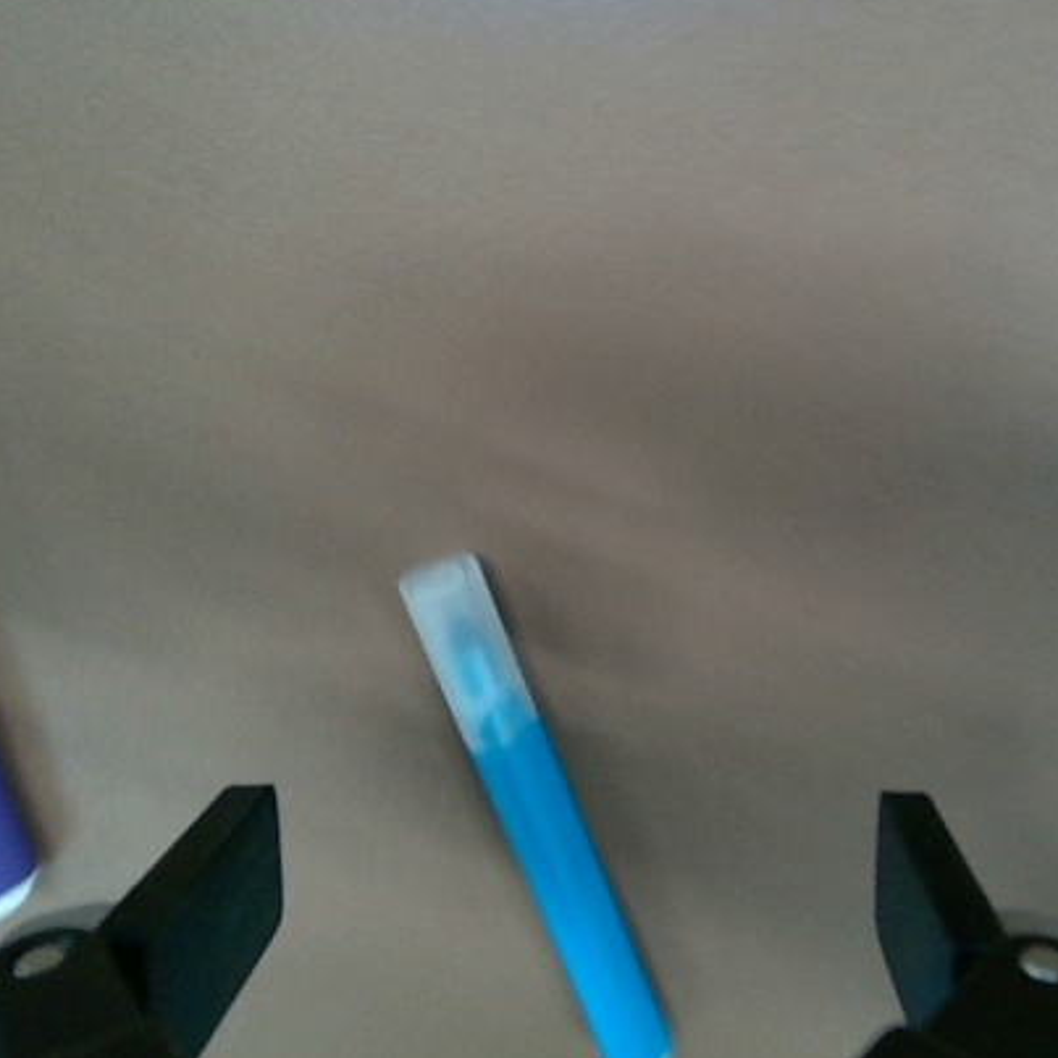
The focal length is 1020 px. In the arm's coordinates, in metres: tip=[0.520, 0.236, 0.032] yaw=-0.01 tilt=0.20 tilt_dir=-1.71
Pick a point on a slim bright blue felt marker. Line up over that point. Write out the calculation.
Slim bright blue felt marker: pixel (534, 812)
Going straight down, the gripper lands at: (605, 686)
Offset right in the picture ≈ -0.014 m
Offset up in the picture ≈ -0.025 m
Picture right, in the arm's axes = (cos(yaw), sin(yaw)) = (cos(-0.01), sin(-0.01)) = (1.000, -0.010)
Picture up, in the arm's axes = (-sin(yaw), cos(yaw)) = (0.010, 1.000)
Move = offset right × picture right + offset up × picture up = -0.014 × (1.000, -0.010) + (-0.025) × (0.010, 1.000) = (-0.014, -0.025) m
Target = tip + move = (0.520, 0.236) + (-0.014, -0.025) = (0.506, 0.211) m
Distance to move = √((-0.014)² + (-0.025)²) = 0.029 m
Lined up before the move (within 0.02 m)? 0.029 ≥ 0.02, so no
